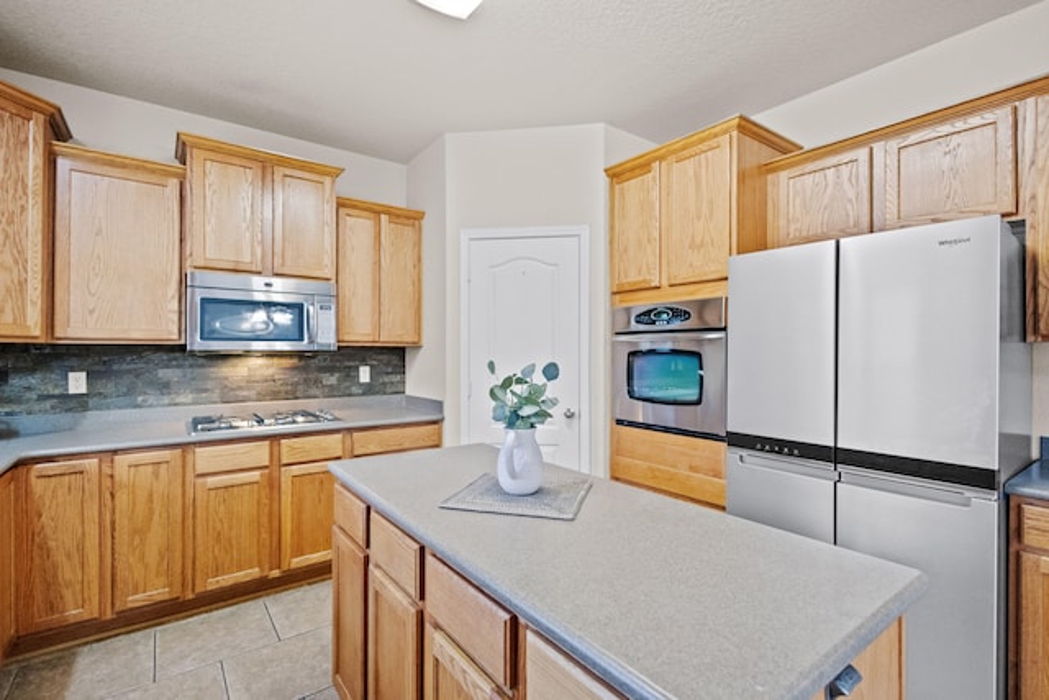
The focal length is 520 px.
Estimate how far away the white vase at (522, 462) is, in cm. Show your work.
Opposite edges: (519, 429), (519, 495)
Actual span: about 19.1 cm
Apparent span = 495 - 429 = 66 px
Distance from the camera = focal length * actual span / apparent span = 520 * 19.1 / 66 = 150.5 cm
